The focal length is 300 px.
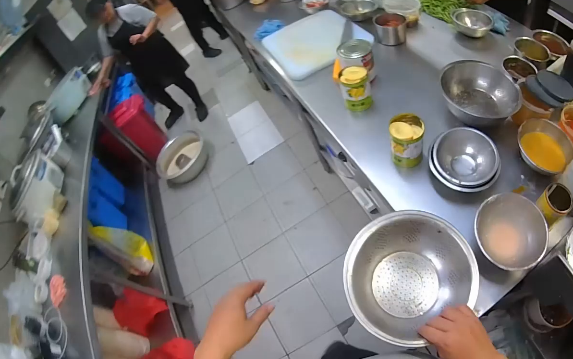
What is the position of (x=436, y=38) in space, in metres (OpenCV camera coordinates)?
(0.551, -0.575, 0.963)

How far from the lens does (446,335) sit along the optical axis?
353 mm

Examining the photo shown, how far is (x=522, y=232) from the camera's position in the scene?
47.8 centimetres

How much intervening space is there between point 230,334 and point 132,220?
1881 millimetres

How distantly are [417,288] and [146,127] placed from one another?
95.33 inches

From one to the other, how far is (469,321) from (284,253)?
1.360m

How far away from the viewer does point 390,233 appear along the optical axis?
0.521 meters

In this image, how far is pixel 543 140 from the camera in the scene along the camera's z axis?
1.834 ft

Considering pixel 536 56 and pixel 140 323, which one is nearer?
pixel 536 56

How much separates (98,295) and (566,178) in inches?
89.23

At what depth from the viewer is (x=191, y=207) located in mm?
2144

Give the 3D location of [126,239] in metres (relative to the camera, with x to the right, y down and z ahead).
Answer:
(-0.997, 0.325, 1.601)

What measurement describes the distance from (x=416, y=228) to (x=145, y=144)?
238.4 centimetres

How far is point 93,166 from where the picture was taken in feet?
5.849

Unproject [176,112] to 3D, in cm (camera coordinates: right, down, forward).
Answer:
(-115.5, -70.1, 287.3)

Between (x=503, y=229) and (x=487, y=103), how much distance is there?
0.400m

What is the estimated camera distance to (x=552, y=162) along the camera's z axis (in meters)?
0.524

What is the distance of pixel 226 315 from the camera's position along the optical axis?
0.425 metres

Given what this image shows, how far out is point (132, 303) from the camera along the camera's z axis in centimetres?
143.0
